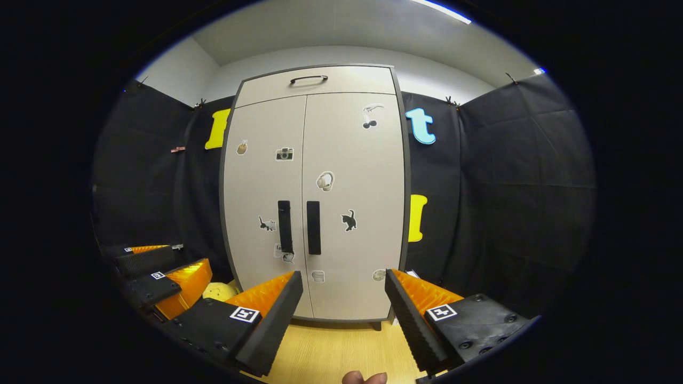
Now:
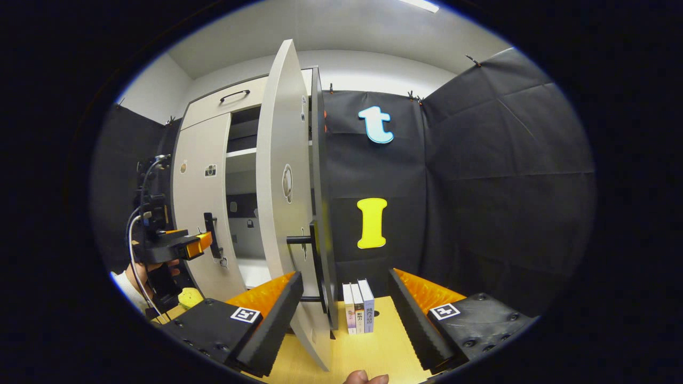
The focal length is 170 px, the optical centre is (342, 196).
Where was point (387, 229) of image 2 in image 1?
[425, 224]
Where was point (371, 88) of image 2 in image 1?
[409, 88]
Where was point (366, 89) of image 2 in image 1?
[407, 90]
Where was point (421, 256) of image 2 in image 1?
[450, 252]
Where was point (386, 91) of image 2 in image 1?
[426, 94]
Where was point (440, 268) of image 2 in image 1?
[466, 263]
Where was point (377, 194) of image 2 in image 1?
[419, 191]
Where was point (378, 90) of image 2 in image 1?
[418, 92]
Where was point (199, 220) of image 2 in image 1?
[262, 207]
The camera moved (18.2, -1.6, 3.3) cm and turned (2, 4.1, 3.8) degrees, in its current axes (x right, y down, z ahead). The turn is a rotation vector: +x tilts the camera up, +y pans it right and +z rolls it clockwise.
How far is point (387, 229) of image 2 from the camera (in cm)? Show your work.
Match in image 1: (425, 224)
Lens distortion: too large to triangulate
Depth by eye ≈ 88.0 cm
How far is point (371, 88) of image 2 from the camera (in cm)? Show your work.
Match in image 1: (409, 88)
Lens distortion: too large to triangulate
Depth by eye ≈ 89.8 cm
